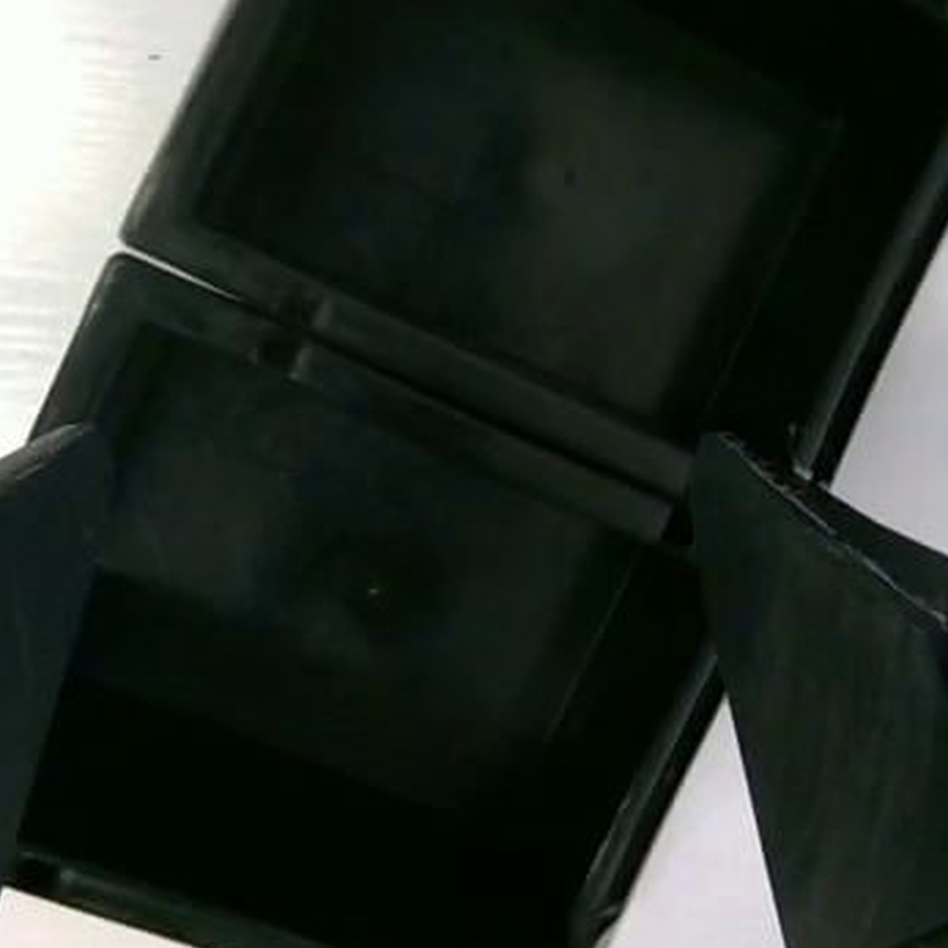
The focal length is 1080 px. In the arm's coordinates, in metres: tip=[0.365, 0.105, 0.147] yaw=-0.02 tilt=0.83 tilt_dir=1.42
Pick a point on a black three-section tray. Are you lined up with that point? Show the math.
Black three-section tray: pixel (437, 395)
Spot straight below the gripper: (361, 386)
Offset right in the picture ≈ 0.016 m
Offset up in the picture ≈ -0.003 m
Picture right, in the arm's axes = (cos(yaw), sin(yaw)) = (cos(-0.02), sin(-0.02)) = (1.000, -0.020)
Picture up, in the arm's axes = (-sin(yaw), cos(yaw)) = (0.020, 1.000)
Move = offset right × picture right + offset up × picture up = 0.016 × (1.000, -0.020) + (-0.003) × (0.020, 1.000) = (0.016, -0.003) m
Goal = tip + move = (0.365, 0.105) + (0.016, -0.003) = (0.381, 0.102) m
Length of the move = √(0.016² + (-0.003)²) = 0.016 m
Lined up (within 0.02 m)? 0.016 < 0.02, so yes
